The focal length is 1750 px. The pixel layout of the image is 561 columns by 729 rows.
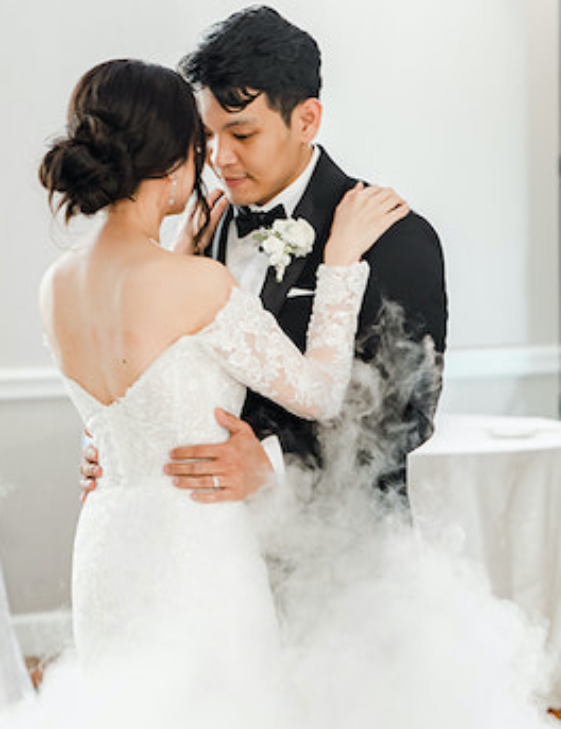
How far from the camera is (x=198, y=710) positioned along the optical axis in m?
2.40

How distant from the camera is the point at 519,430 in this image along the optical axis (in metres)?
5.35

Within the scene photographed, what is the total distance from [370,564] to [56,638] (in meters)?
3.28

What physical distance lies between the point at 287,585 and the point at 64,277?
0.55m

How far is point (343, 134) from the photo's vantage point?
621 cm

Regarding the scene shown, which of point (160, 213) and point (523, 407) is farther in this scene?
point (523, 407)

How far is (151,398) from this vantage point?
237cm

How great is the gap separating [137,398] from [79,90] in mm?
412

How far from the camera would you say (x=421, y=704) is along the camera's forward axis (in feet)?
9.45

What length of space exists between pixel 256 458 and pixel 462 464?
2466 millimetres

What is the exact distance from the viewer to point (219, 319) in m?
2.33

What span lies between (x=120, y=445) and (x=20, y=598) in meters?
3.33

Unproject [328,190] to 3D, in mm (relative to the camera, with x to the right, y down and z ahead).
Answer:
(67, -245, 2512)

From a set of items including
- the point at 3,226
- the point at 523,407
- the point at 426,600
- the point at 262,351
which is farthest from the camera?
the point at 523,407

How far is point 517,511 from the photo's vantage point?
4.91 metres

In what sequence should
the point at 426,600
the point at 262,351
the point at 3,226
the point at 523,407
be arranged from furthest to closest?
the point at 523,407, the point at 3,226, the point at 426,600, the point at 262,351

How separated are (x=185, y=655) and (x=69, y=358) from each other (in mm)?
441

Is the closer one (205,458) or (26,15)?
(205,458)

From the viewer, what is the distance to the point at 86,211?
236 cm

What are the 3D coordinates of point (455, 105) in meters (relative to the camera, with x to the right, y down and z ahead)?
(0.62, -0.92, 6.37)

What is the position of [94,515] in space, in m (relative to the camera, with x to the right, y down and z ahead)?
(-0.27, 0.22, 2.48)

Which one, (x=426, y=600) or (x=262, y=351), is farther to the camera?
(x=426, y=600)

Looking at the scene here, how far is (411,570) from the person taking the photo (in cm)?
264
